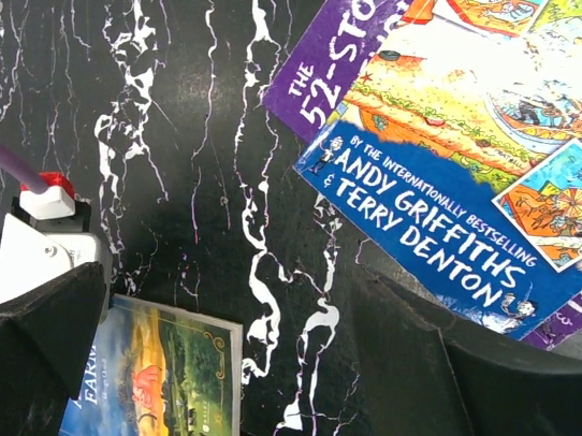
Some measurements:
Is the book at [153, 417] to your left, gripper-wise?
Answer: yes
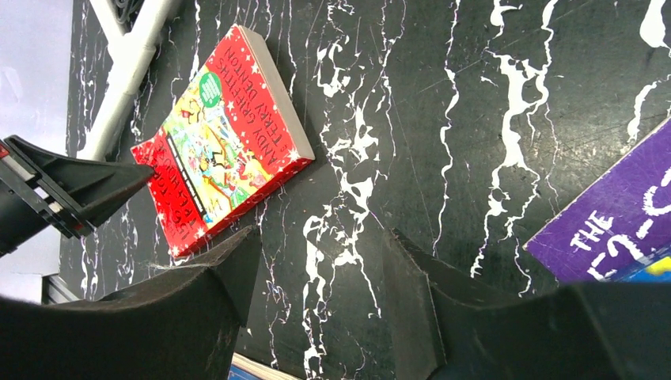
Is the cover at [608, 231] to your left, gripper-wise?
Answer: no
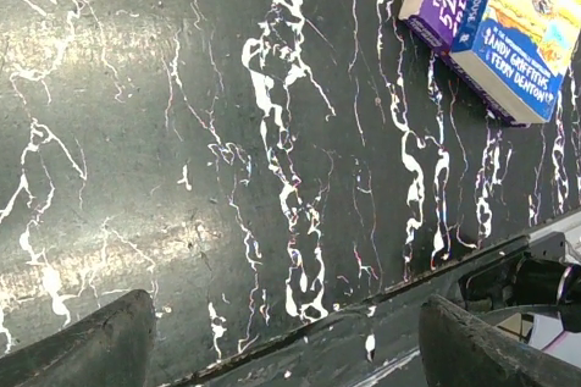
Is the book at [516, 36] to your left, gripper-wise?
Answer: no
